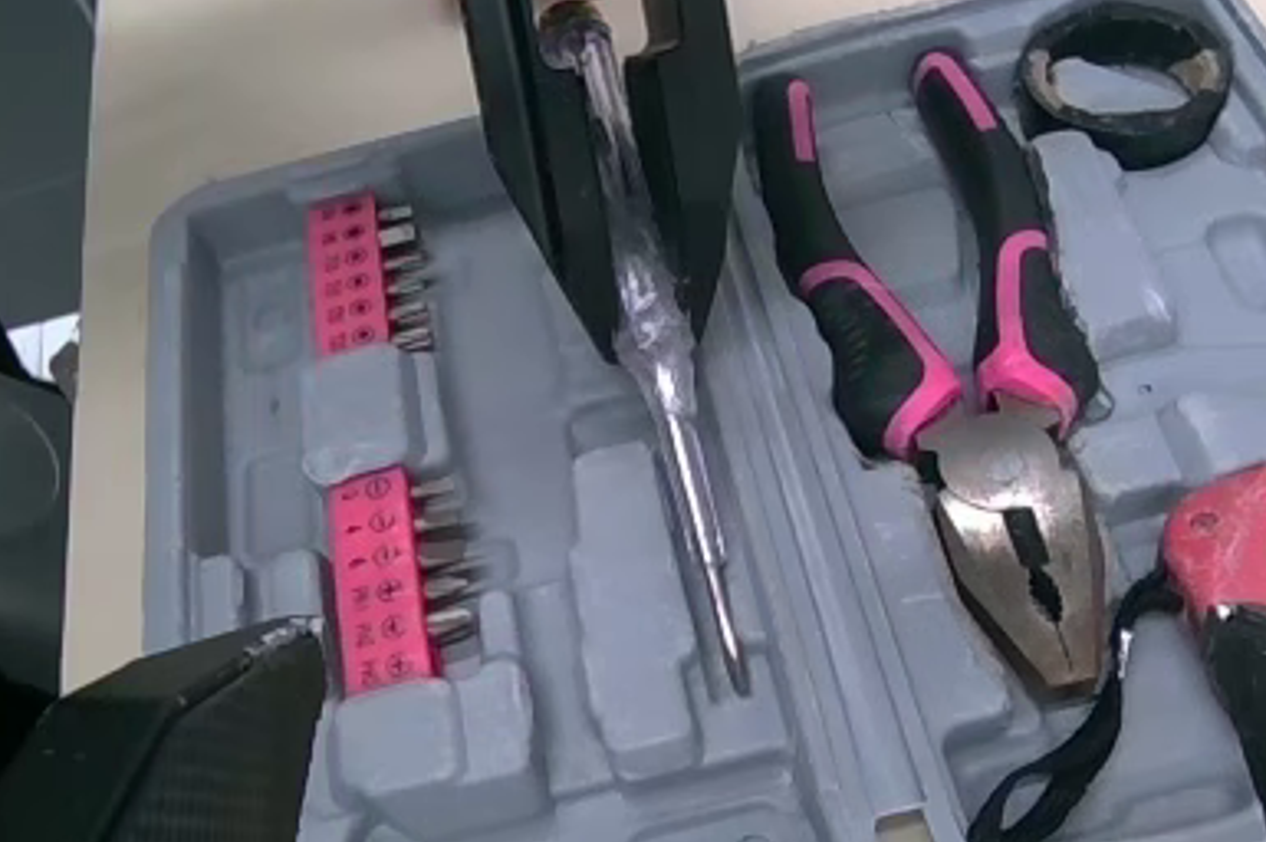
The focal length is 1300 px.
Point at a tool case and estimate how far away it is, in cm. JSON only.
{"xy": [560, 837], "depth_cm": 21.6}
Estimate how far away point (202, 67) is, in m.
0.341
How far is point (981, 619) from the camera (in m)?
0.223
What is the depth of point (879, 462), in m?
0.240
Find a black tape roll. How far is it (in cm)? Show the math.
Location: (1116, 31)
Edges: (1034, 40), (1219, 117)
Size in pixels = sqrt((1219 - 1034)**2 + (117 - 40)**2) = 200 px
True size ~ 4.4 cm
Depth = focal length * true size / size in pixels = 1300 * 4.4 / 200 = 28.6 cm
